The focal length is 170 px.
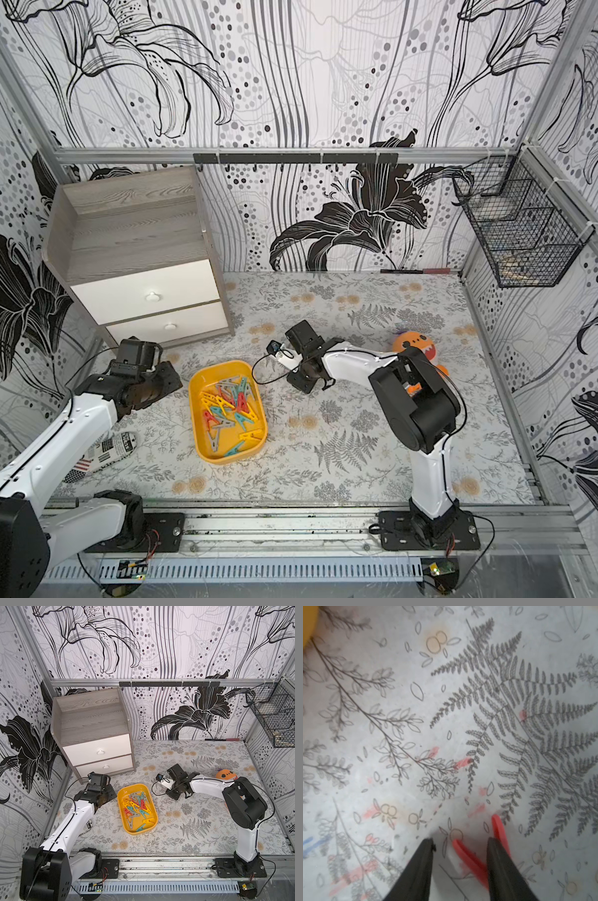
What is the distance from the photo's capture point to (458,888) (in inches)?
3.98

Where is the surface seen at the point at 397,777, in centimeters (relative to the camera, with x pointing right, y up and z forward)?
(-3.0, -1.3, 9.7)

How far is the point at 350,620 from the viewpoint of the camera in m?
0.09

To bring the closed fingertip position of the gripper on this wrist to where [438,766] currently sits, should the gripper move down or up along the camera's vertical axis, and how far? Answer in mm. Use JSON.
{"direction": "up", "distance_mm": 43}

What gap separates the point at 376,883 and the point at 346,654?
4.74 inches

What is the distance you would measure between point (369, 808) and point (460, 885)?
0.07 m

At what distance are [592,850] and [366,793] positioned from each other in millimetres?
151

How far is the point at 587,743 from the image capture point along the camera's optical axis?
107 millimetres

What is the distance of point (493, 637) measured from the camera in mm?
100

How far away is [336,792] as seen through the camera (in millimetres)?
94

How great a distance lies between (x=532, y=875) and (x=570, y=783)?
0.202 feet

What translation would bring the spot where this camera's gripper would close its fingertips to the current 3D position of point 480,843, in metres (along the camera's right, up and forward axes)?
(0.012, -0.001, 0.006)

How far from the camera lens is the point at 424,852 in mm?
82

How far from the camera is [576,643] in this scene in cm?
10.5

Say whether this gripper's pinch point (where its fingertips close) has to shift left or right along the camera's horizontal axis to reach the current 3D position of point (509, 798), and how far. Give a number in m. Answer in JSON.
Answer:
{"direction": "right", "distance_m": 0.031}

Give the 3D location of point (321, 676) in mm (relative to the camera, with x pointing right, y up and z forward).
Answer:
(-68, 38, 92)

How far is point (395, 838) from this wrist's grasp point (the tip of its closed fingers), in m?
0.04

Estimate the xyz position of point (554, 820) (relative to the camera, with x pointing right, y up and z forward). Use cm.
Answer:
(6.9, -4.1, 10.5)

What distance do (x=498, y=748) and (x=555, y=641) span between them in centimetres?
7.5

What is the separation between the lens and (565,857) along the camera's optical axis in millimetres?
107

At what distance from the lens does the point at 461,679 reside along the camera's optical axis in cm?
9.8

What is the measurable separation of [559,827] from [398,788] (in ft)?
0.35
